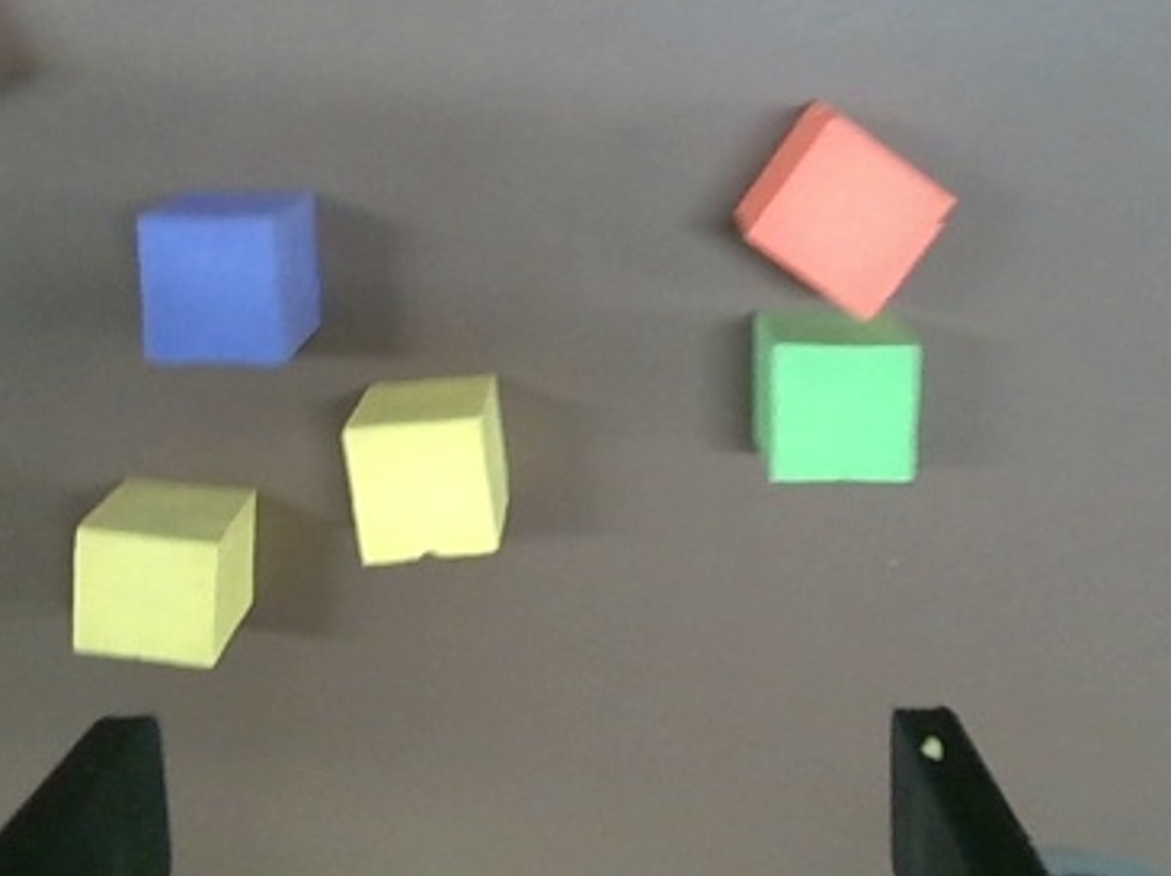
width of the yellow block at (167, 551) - 3.1 in
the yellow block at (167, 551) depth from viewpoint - 21.1 in
